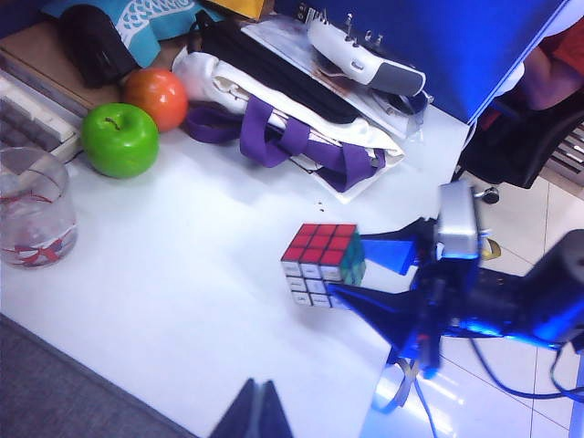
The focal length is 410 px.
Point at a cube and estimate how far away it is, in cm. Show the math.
Position in the image: (325, 253)
Edge pixels: (321, 306), (324, 223)
Span in pixels = sqrt((324 - 321)**2 + (306 - 223)**2) = 83 px
Actual span ~ 7.9 cm
Depth = focal length * actual span / span in pixels = 410 * 7.9 / 83 = 39.0 cm
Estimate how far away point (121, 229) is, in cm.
44.7
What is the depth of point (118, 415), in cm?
33.2
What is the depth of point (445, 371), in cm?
129.2
